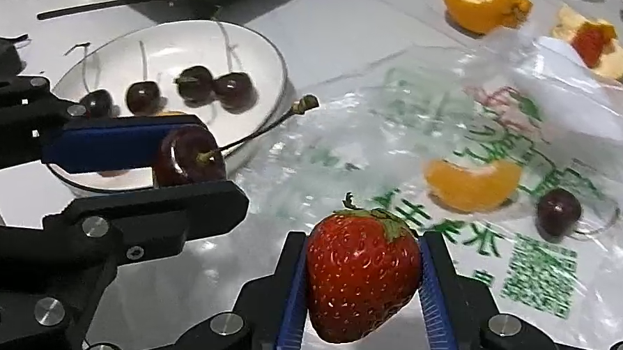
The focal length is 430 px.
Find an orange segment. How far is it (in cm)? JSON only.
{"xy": [471, 182], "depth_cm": 23.9}
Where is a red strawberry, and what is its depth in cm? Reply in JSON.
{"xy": [361, 279], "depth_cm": 10.0}
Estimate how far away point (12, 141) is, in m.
0.106
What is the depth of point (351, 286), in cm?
10.0
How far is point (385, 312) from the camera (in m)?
0.104
